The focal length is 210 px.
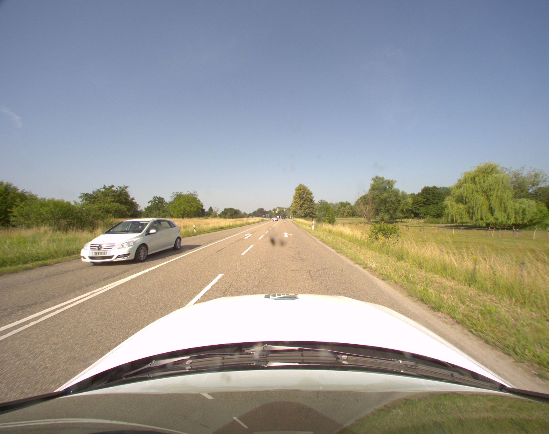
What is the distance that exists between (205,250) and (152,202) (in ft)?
256

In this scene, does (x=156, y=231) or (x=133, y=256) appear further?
(x=156, y=231)

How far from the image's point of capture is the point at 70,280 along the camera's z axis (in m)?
5.19

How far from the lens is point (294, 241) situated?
41.3 feet

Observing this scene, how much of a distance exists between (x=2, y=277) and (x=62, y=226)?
21967 mm

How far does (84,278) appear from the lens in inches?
212

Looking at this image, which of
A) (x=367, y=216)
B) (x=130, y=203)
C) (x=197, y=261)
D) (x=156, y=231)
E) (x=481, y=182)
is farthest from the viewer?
(x=367, y=216)

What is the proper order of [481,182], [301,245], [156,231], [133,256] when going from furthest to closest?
[481,182] → [301,245] → [156,231] → [133,256]

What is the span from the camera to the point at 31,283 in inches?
196

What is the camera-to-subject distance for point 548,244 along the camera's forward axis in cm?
2193

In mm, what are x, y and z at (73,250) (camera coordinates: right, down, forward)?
(-10253, 1692, 10278)

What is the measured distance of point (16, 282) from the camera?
5.19 m

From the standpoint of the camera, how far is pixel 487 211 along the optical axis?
133ft

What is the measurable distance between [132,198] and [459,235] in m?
66.8

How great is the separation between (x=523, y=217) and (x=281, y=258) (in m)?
55.4

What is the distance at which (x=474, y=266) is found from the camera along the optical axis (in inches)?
189

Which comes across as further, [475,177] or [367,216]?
[367,216]

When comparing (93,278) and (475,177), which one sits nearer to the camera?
(93,278)

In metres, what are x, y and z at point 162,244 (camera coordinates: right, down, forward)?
(-5.01, 1.24, 8.87)

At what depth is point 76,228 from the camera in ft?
74.7

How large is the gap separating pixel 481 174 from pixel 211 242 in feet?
181

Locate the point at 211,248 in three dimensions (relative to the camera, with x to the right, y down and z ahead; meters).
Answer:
(-3.42, 1.63, 10.43)

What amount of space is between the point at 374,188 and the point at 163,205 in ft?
254
